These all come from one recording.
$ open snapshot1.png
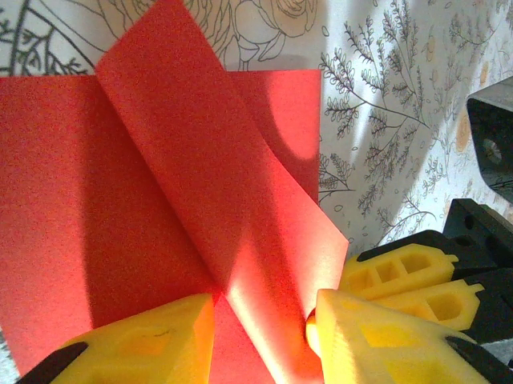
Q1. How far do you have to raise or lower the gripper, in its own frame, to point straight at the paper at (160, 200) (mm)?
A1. up 37 millimeters

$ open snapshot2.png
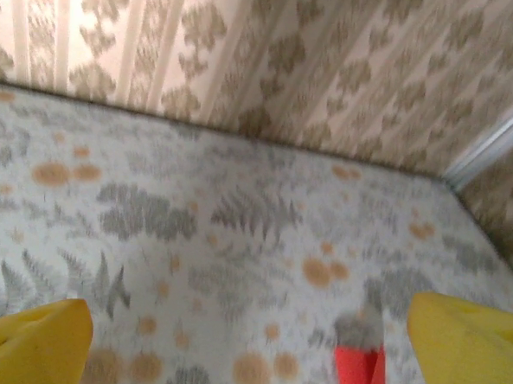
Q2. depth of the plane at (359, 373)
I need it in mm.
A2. 372 millimeters

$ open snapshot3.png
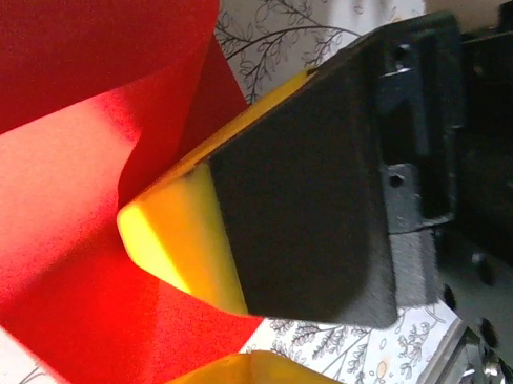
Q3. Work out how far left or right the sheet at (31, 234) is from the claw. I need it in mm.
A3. left 52 millimeters

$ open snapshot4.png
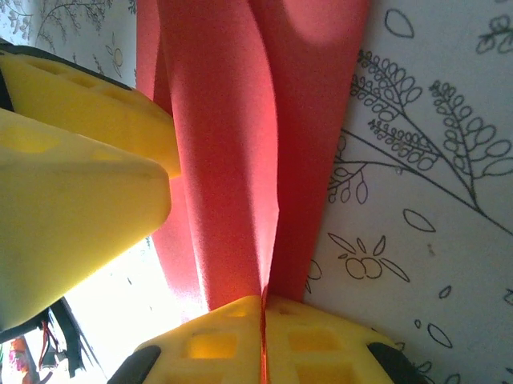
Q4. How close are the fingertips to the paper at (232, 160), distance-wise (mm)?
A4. 46 millimeters

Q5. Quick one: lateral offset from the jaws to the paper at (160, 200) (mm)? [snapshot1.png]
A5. left 26 millimeters

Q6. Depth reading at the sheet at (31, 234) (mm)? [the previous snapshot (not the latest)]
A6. 96 millimeters

